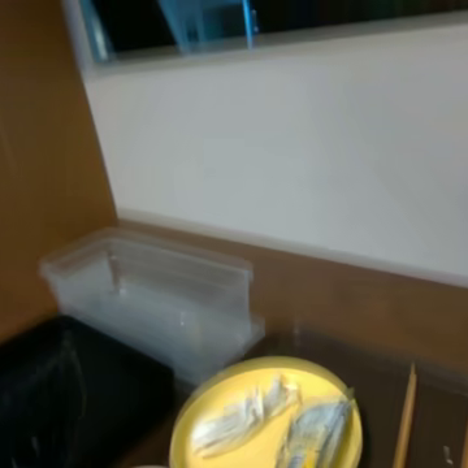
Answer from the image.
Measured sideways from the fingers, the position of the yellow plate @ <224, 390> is 0.067 m to the left.
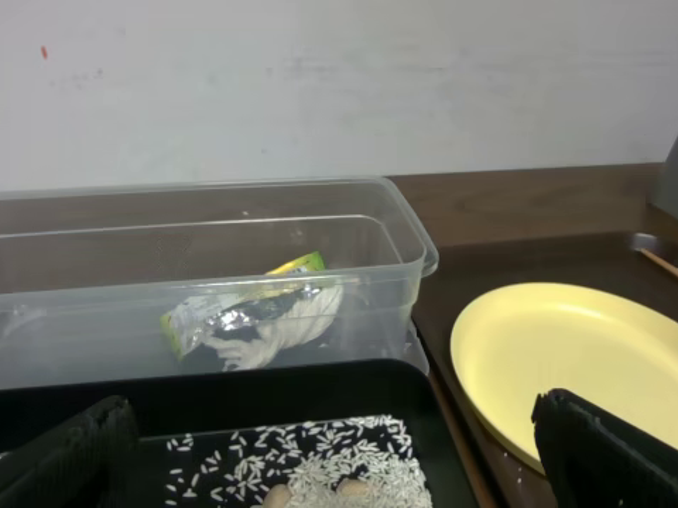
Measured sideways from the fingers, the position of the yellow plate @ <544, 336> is 0.161 m to the right.
